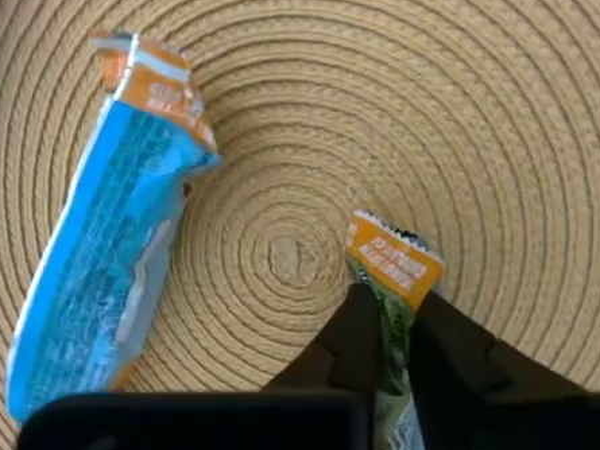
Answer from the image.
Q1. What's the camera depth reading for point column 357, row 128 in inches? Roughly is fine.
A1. It's roughly 5 inches from the lens.

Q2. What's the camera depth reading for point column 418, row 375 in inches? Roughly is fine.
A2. It's roughly 3 inches from the lens.

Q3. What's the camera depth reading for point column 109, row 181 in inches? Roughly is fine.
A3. It's roughly 4 inches from the lens.

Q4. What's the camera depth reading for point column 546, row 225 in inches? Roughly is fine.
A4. It's roughly 4 inches from the lens.

